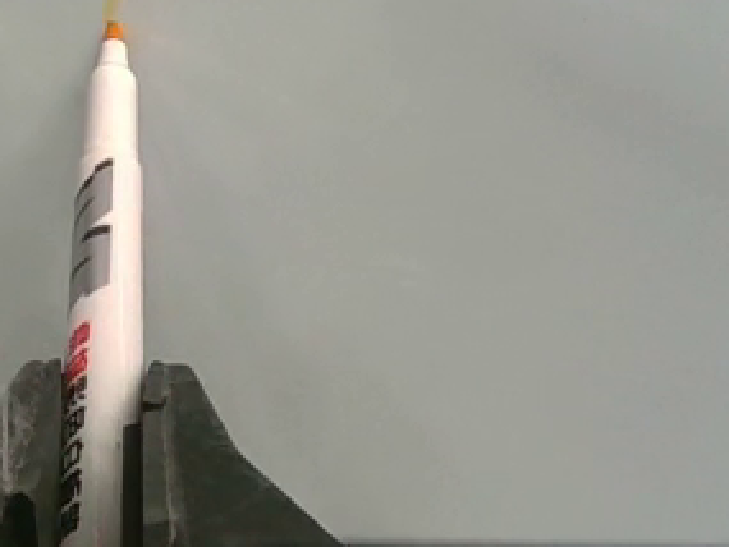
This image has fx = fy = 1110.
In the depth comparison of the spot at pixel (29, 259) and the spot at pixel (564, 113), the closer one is the spot at pixel (564, 113).
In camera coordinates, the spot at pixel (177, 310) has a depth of 19.8 centimeters.
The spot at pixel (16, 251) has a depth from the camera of 20.1 centimeters.
